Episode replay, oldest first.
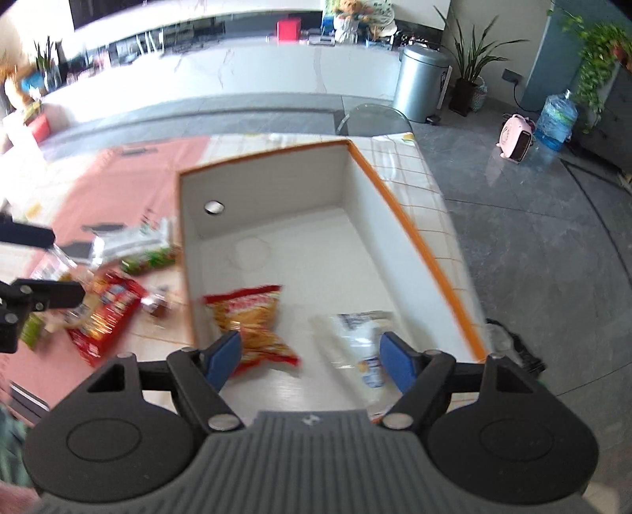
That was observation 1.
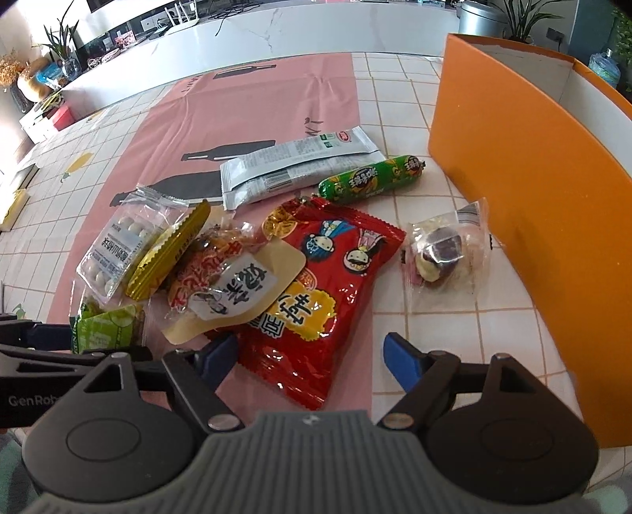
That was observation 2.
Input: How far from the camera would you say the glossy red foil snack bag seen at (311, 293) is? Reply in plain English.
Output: It's roughly 0.16 meters from the lens.
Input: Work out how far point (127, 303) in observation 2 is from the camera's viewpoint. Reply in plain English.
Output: Looks like 0.19 meters.
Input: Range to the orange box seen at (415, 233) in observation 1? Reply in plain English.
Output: 0.26 meters or so.
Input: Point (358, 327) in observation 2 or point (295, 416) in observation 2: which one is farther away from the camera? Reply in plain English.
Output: I think point (358, 327) in observation 2.
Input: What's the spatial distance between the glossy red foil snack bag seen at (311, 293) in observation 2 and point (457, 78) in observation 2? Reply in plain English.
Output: 0.18 meters or so.
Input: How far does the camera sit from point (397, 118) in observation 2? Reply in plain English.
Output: About 0.27 meters.
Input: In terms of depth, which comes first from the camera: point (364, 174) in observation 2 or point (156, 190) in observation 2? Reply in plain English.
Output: Point (364, 174) in observation 2.
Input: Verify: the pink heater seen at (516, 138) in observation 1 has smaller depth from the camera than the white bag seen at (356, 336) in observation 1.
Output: No
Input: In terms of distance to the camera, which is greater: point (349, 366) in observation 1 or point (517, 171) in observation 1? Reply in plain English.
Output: point (517, 171) in observation 1
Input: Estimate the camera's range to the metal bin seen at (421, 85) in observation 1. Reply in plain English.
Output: Depth: 1.24 meters.
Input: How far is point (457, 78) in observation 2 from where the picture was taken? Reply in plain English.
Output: Estimated at 0.16 meters.
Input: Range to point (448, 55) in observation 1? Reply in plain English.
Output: Roughly 1.26 meters.
